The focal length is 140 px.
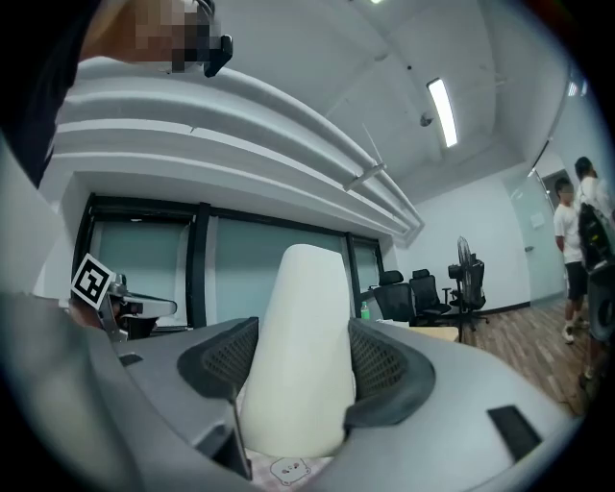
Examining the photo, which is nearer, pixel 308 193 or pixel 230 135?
pixel 230 135

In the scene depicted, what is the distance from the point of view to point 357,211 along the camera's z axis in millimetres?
1668

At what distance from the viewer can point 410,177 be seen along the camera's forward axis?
8.543ft

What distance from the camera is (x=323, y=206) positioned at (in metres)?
1.283

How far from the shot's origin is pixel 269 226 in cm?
129.0

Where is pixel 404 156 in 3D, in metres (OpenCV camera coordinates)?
(1.831, -1.704, 2.152)

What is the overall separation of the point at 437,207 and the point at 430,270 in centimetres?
125.1

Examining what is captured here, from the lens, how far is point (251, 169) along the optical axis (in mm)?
910

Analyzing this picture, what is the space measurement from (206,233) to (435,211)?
3543mm

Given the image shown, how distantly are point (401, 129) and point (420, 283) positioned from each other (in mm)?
2631

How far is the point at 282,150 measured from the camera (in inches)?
31.43

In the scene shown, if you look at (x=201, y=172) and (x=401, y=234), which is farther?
(x=401, y=234)

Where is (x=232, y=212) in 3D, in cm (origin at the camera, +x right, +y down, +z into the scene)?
(-56.9, -26.4, 103.2)

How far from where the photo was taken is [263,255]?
1.193m

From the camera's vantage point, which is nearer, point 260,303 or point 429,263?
point 260,303

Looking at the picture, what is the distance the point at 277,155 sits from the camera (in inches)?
36.14

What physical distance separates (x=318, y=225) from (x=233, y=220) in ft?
2.805
